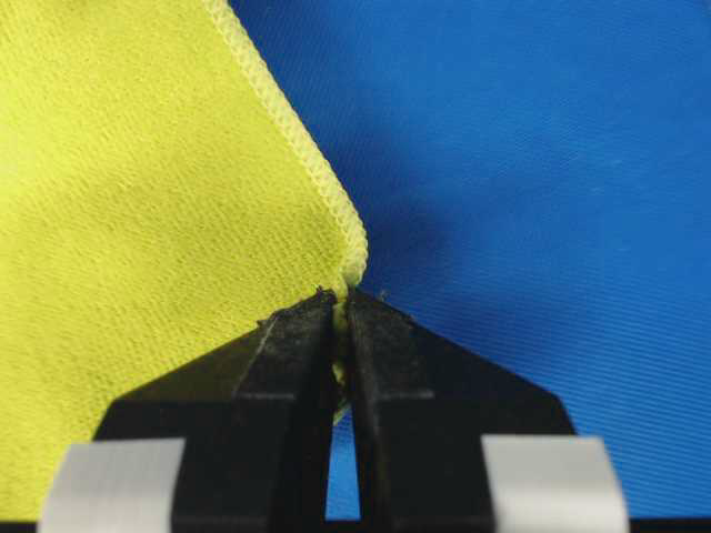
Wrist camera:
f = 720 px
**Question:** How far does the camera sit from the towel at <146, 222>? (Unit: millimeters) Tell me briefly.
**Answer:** Measured from the camera, the towel at <146, 222> is 179 mm away.

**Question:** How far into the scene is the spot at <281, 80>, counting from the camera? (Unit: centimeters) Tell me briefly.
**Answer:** In this image, the depth of the spot at <281, 80> is roughly 21 cm.

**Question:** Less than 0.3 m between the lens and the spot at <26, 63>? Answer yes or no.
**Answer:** Yes.

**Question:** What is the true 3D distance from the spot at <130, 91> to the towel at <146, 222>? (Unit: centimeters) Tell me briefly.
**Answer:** distance from the spot at <130, 91> to the towel at <146, 222> is roughly 4 cm

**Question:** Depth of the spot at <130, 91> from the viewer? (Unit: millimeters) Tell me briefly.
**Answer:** The depth of the spot at <130, 91> is 190 mm.

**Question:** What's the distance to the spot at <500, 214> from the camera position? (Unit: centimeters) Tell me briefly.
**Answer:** The estimated depth of the spot at <500, 214> from the camera is 21 cm.

